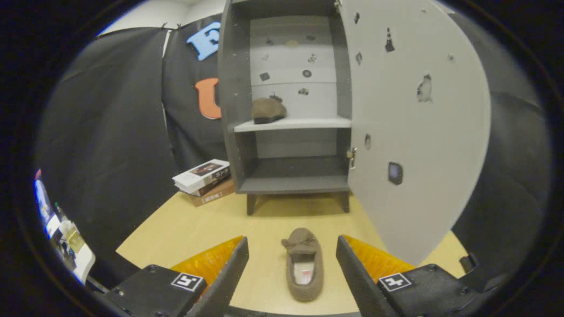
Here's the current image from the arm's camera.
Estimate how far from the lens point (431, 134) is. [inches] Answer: Roughly 6.2 inches.
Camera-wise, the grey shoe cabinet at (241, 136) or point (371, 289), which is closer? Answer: Point (371, 289) is closest.
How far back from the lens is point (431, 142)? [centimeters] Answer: 15.9 centimeters from the camera.
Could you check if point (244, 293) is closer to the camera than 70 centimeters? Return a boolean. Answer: True
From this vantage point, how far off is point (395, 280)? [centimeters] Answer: The depth is 5.2 centimeters.
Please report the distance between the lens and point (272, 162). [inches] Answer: Close to 29.4 inches.
